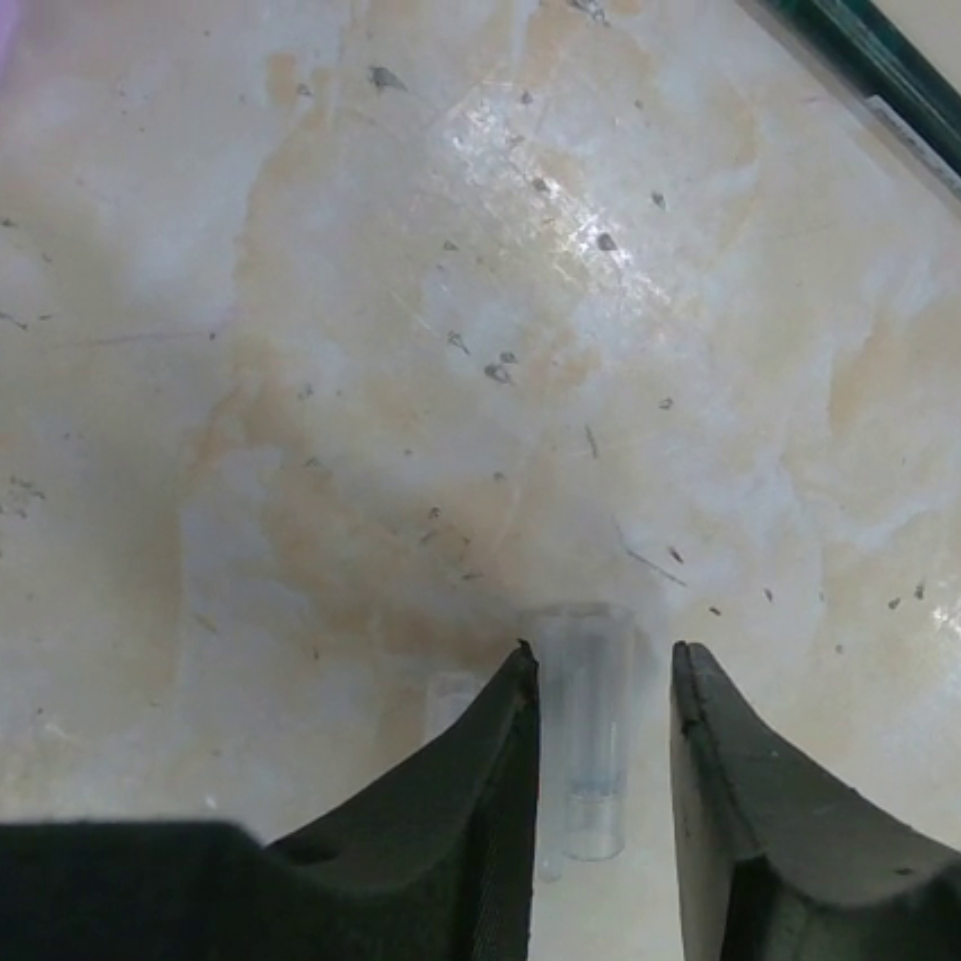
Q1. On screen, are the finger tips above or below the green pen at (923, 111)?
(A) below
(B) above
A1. (A)

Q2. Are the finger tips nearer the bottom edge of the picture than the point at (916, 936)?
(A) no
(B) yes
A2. (A)

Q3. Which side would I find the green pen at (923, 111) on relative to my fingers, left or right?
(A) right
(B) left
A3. (A)

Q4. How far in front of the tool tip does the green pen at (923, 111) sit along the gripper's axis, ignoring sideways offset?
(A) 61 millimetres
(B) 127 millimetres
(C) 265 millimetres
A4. (A)

